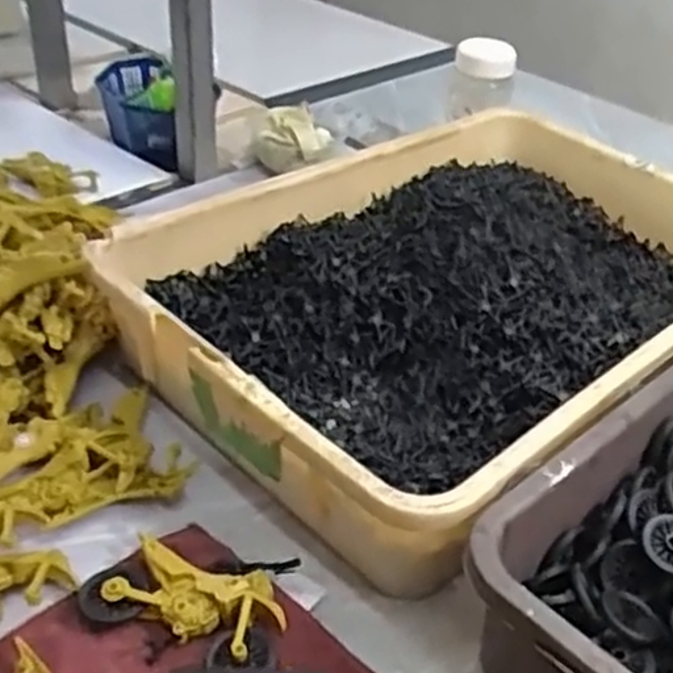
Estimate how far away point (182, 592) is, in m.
0.47
